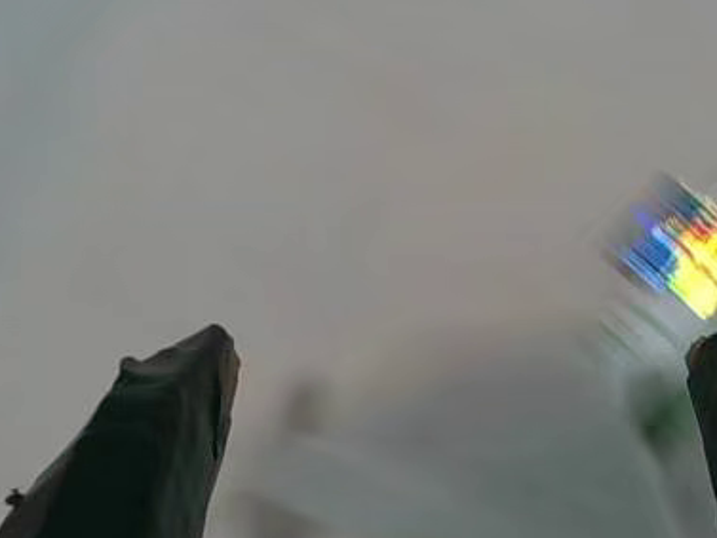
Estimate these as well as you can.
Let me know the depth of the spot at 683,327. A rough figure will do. Roughly 158 millimeters from the viewpoint.
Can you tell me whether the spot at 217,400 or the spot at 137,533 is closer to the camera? The spot at 137,533 is the nearer one.
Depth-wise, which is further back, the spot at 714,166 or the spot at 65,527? The spot at 714,166 is further.
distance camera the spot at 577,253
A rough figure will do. The depth is 172 millimeters.
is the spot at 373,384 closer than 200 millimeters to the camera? yes
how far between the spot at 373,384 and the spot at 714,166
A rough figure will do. My estimate is 93 millimeters.
